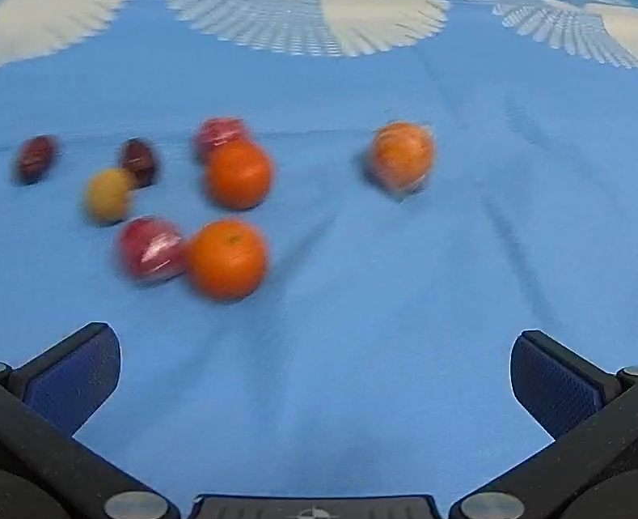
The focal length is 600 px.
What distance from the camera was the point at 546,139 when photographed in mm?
398

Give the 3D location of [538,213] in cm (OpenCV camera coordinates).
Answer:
(12.9, -2.5, 34.0)

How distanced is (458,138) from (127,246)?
0.227m

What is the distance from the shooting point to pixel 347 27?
0.498 meters

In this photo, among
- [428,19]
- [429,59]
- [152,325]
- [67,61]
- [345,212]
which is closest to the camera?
[152,325]

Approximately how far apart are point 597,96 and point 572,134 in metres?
0.077

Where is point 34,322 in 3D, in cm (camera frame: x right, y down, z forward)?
(-13.1, 3.2, 25.8)

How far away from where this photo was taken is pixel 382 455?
22.6cm

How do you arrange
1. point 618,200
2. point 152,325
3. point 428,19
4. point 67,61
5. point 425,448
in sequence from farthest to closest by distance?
point 428,19 → point 67,61 → point 618,200 → point 152,325 → point 425,448

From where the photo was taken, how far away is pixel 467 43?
0.495 metres

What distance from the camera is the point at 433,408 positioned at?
0.244 m

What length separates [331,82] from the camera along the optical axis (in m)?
0.429

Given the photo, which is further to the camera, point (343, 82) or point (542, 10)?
point (542, 10)

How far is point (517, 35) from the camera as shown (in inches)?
20.51

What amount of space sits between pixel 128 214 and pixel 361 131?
161 mm

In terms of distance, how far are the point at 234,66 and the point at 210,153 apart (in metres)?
0.123

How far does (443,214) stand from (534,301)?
0.244 ft

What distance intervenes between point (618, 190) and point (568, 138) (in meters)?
0.060

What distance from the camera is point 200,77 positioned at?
423mm

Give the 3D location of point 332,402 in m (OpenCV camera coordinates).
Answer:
(0.006, 0.058, 0.242)

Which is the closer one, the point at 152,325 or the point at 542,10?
the point at 152,325

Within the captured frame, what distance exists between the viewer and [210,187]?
326mm

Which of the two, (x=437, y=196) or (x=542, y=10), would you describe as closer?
(x=437, y=196)
